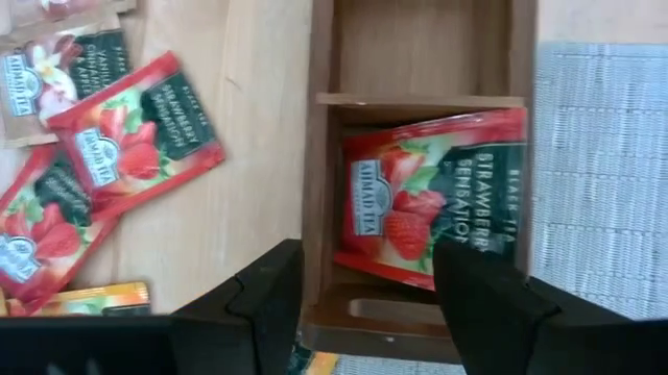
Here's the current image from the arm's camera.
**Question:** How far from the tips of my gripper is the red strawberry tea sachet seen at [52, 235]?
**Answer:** Roughly 18 centimetres

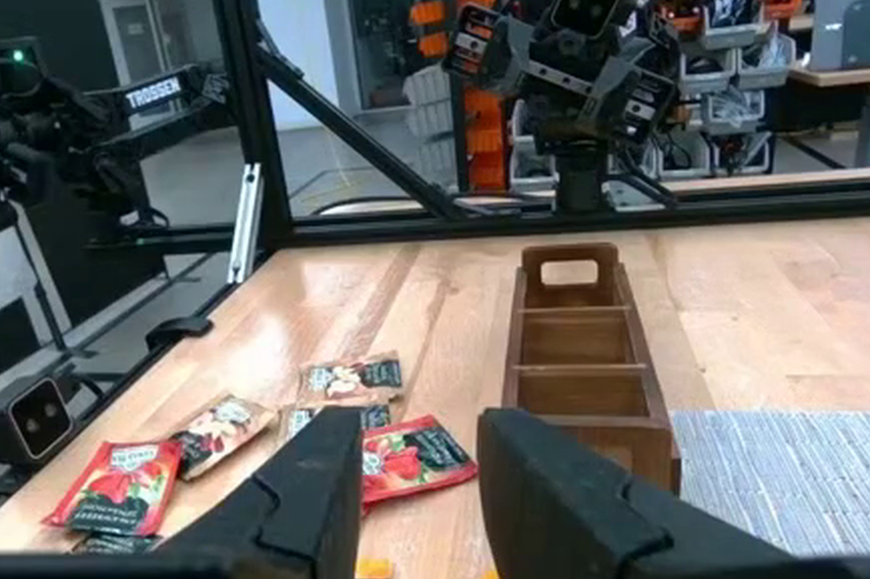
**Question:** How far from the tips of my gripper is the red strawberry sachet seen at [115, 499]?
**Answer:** Roughly 32 centimetres

